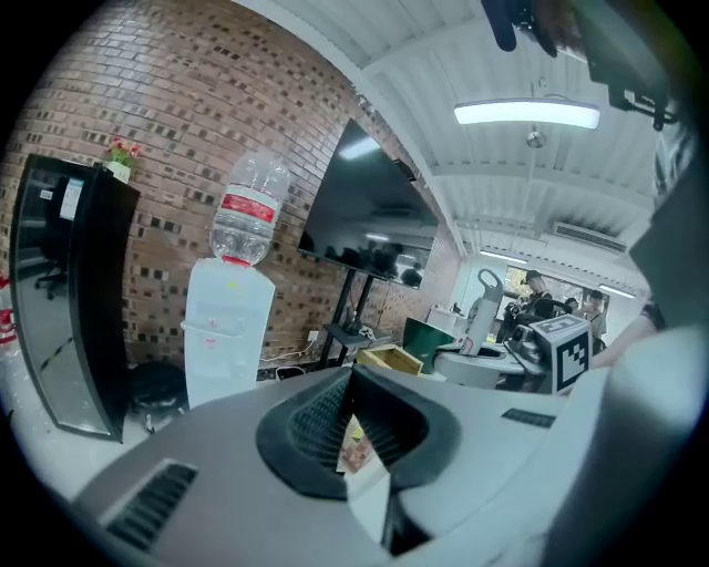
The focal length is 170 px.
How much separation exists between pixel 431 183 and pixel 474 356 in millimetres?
2906

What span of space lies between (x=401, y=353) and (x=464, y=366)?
4.159 feet

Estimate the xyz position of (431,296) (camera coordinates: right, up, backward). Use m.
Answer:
(1.704, -0.422, -3.679)

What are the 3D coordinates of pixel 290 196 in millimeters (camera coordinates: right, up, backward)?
(-451, 546, -1000)

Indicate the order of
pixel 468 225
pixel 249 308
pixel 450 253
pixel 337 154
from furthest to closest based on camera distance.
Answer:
1. pixel 450 253
2. pixel 468 225
3. pixel 337 154
4. pixel 249 308

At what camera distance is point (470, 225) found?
11.194ft

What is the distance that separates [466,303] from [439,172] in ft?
14.230

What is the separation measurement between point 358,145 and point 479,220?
12.770 ft

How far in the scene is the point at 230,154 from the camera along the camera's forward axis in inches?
26.10

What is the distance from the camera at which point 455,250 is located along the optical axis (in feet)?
14.482

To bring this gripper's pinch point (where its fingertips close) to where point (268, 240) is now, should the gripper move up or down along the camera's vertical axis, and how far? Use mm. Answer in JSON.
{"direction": "up", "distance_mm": 222}

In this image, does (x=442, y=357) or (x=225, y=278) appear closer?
(x=442, y=357)

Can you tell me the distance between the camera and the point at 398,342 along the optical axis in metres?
2.984

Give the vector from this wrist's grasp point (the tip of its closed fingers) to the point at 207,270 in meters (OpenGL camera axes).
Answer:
(-0.537, 0.079, -0.356)

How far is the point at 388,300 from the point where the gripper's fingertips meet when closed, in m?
2.206

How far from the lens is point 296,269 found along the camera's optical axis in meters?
1.176

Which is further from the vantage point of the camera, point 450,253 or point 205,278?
point 450,253

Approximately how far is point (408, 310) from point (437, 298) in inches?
67.87

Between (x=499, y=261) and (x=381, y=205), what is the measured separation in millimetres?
5401

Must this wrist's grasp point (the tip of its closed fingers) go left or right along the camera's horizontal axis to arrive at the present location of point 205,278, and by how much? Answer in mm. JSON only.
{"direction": "left", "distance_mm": 533}

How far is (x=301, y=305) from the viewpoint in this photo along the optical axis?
1292 mm

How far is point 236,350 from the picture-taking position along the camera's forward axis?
0.581m

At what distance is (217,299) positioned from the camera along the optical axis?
1.619ft

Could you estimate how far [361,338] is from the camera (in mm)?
1088

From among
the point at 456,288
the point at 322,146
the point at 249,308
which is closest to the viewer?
the point at 249,308

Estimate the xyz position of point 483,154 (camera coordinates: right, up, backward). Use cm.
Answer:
(176.8, 175.4, -168.5)

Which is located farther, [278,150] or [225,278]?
[278,150]
